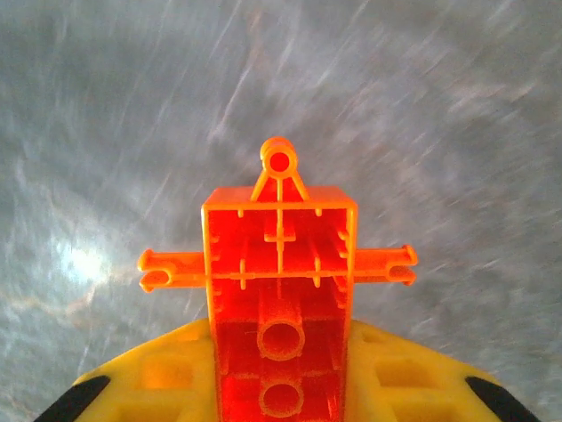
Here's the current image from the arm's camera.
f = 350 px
Seen from the camera, the surface at <144, 312> lies at a depth of 4.6 inches.
Between the surface at <346, 328> and the surface at <477, 299>, the object deeper in the scene is the surface at <477, 299>.
Comparing how far the surface at <282, 280> and the surface at <44, 101> are from the camera, the nearer is the surface at <282, 280>.
The estimated depth of the surface at <537, 401> from the camera is 5.3 inches.
From the lens, the surface at <125, 339> is about 4.6 inches away.
